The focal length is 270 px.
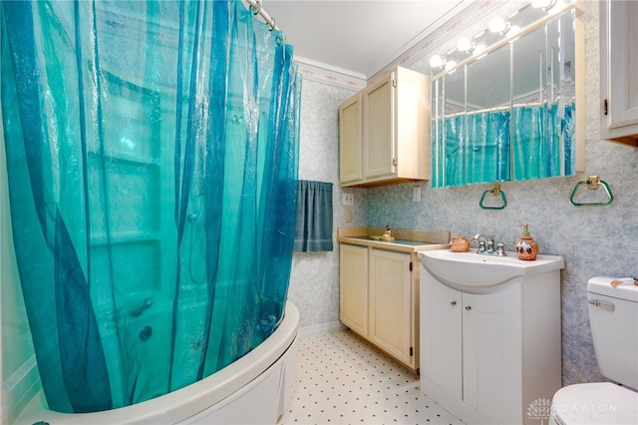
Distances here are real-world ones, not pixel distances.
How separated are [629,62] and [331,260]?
2.21 metres

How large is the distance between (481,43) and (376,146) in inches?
36.4

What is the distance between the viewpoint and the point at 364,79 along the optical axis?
282cm

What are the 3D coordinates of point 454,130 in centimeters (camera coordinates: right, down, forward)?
(94, -58, 191)

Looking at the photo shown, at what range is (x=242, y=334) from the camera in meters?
1.16

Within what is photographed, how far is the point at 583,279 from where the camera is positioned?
129 cm

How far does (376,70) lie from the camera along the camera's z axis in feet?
8.74

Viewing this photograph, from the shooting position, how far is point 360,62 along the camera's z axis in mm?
2555

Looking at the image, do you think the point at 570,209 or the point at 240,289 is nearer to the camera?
the point at 240,289

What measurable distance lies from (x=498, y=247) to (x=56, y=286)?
196 cm

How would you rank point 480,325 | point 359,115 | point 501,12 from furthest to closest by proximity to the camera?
point 359,115
point 501,12
point 480,325

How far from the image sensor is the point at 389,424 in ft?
4.69

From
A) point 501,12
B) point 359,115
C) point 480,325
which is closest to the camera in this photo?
point 480,325

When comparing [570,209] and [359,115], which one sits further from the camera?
[359,115]

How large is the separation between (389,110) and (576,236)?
1362 millimetres

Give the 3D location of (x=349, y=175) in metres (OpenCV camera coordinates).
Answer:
(0.28, -0.35, 2.54)

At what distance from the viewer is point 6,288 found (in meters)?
0.72

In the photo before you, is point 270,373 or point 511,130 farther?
point 511,130

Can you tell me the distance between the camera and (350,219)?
9.05ft

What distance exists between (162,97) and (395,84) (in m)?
1.64

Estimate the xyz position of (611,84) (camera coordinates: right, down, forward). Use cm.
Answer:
(107, -47, 99)

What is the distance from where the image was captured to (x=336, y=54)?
242 cm

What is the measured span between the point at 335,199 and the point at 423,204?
2.75ft
